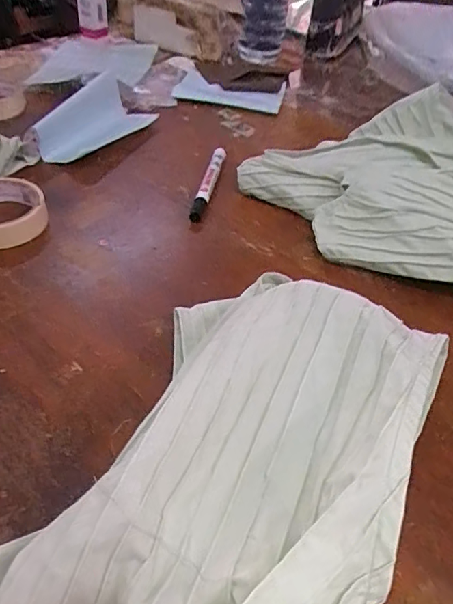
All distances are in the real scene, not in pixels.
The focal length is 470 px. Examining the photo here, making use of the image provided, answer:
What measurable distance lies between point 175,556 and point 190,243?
315 millimetres

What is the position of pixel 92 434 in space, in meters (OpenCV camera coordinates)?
(-0.093, 0.092, 0.322)

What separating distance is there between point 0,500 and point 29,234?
26.2 centimetres

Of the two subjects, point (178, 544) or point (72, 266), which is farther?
point (72, 266)

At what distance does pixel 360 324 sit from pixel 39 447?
233mm

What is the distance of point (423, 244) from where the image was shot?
1.440 ft

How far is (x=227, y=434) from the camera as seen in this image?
0.262 metres

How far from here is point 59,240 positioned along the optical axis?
0.467m

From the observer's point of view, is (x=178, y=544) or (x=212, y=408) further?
(x=212, y=408)

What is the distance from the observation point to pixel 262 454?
10.39 inches

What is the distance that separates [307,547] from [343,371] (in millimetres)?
130

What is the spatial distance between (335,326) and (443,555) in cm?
15.5

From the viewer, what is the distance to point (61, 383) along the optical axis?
1.160 ft

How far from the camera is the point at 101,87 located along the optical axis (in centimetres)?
63.1

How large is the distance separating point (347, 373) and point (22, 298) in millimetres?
282

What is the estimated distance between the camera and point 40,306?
1.333ft

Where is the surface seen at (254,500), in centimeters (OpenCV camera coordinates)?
(1.5, 10.3, 24.0)

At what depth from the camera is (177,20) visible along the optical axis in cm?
78.8

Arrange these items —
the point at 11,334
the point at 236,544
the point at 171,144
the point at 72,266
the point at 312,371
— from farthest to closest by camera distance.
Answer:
the point at 171,144
the point at 72,266
the point at 11,334
the point at 312,371
the point at 236,544

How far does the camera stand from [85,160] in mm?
562

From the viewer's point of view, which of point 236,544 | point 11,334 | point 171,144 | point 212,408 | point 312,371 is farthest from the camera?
point 171,144

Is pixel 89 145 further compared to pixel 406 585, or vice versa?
pixel 89 145

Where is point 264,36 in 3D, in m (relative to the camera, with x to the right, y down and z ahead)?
(0.063, -0.444, 0.815)
